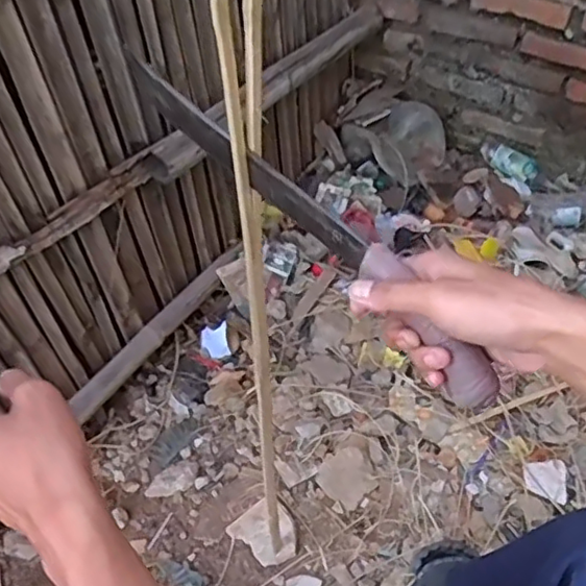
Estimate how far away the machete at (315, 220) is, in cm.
48.4
